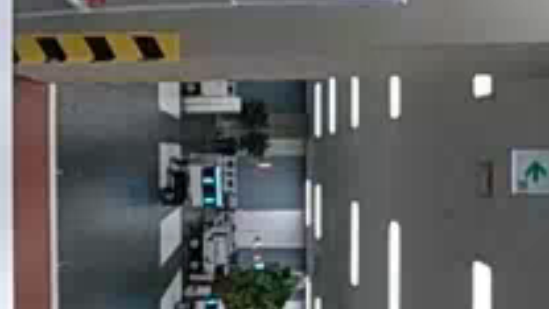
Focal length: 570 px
### How far back from the lens is the spot at (x=135, y=209)?
[a] 147 centimetres
[b] 517 centimetres
[c] 275 centimetres
[b]

### How far back from the lens is the spot at (x=384, y=62)?
[a] 514 centimetres
[b] 1064 centimetres
[c] 248 centimetres
[c]

### How far back from the lens is the spot at (x=502, y=254)?
[a] 392 centimetres
[b] 221 centimetres
[a]

### How far back from the lens is the spot at (x=262, y=180)?
[a] 3723 centimetres
[b] 1720 centimetres
[c] 794 centimetres
[d] 8062 centimetres
[c]

### How far back from the lens is the spot at (x=521, y=114)?
[a] 365 centimetres
[b] 257 centimetres
[a]

### How far back from the lens is the spot at (x=225, y=146)?
[a] 165 centimetres
[b] 360 centimetres
[c] 75 centimetres
[d] 788 centimetres
[d]

### Give me the depth of the spot at (x=212, y=252).
[a] 2698 centimetres
[b] 777 centimetres
[c] 1448 centimetres
[b]

